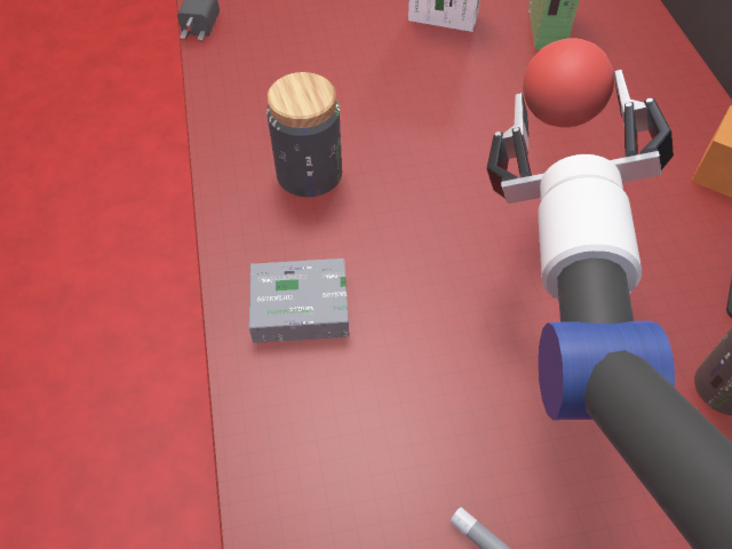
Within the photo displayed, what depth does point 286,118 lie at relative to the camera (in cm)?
65.2

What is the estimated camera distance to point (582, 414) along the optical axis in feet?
1.334

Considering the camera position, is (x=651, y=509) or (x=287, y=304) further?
(x=287, y=304)

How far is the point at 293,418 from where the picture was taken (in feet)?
1.981

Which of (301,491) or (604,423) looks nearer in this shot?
(604,423)

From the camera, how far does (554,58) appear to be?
0.578 metres

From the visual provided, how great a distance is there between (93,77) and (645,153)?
1.790m

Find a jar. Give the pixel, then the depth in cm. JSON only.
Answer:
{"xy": [305, 134], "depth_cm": 66.3}

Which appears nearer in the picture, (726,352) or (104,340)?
(726,352)

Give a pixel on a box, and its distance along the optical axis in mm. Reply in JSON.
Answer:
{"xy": [297, 301], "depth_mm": 637}

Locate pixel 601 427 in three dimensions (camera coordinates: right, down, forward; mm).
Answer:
(126, 82, 382)

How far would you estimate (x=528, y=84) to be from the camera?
59.4 centimetres

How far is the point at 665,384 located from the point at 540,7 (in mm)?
612

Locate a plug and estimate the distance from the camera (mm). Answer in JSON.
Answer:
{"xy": [198, 17], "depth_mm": 869}

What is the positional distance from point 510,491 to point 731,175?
1.320 feet

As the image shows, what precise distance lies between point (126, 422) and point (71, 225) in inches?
21.06

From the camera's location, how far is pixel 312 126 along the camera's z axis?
659 millimetres

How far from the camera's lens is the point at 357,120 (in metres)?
0.806

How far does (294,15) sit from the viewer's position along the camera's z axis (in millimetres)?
915

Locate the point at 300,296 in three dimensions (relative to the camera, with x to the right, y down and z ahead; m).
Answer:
(-0.059, 0.020, 0.639)
